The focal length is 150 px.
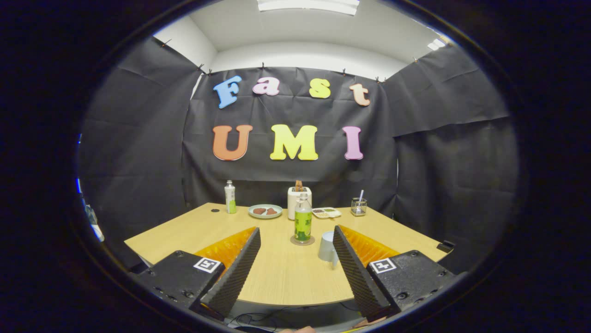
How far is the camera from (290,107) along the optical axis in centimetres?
107.9

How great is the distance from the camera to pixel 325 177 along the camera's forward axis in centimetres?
106.3

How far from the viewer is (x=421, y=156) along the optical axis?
82.9 centimetres

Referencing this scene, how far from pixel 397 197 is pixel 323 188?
0.683m

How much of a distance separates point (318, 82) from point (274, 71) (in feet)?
1.436

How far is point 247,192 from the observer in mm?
1001

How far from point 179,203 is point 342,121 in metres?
1.504

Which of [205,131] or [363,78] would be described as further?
[363,78]

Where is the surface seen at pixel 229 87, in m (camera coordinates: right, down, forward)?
(-0.627, -0.837, 1.014)

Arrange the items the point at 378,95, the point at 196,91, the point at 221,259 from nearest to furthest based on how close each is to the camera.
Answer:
1. the point at 221,259
2. the point at 196,91
3. the point at 378,95

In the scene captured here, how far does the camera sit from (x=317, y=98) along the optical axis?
1108 millimetres

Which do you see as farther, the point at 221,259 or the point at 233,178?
the point at 233,178

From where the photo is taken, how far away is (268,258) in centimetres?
36.5

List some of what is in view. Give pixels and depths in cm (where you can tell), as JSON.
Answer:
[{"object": "wire holder", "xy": [358, 206]}, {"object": "plate", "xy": [264, 212]}, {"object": "clear bottle", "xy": [303, 218]}, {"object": "small tray", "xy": [326, 213], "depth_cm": 80.2}, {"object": "round coaster", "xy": [300, 243], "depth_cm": 48.0}, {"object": "pale cup", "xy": [327, 246], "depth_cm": 36.4}]

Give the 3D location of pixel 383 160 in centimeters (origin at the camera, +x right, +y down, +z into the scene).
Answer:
(70.0, -9.1, 109.6)

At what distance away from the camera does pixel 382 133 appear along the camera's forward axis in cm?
111.0

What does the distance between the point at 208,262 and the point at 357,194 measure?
1.153 metres

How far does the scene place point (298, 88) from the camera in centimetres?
109.0
